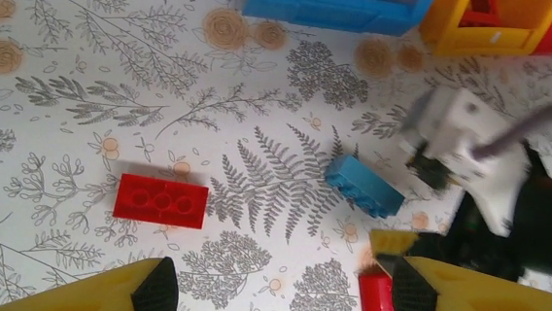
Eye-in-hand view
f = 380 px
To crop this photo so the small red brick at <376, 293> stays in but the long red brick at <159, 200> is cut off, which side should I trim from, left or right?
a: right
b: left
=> b
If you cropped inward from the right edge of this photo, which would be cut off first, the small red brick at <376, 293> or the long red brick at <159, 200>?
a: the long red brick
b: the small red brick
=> b
